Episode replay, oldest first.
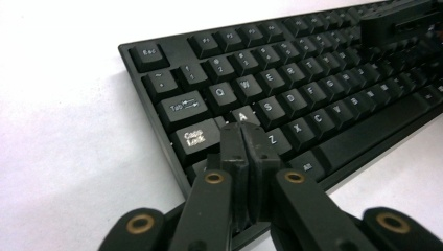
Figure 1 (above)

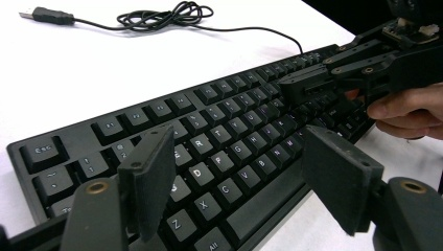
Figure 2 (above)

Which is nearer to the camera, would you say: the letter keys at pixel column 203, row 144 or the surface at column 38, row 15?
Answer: the letter keys at pixel column 203, row 144
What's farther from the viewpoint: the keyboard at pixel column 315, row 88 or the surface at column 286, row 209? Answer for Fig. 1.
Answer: the keyboard at pixel column 315, row 88
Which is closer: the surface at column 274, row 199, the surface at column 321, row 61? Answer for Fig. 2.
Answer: the surface at column 274, row 199
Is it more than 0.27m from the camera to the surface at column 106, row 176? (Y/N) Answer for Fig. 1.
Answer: N
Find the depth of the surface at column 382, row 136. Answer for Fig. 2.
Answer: 0.280m
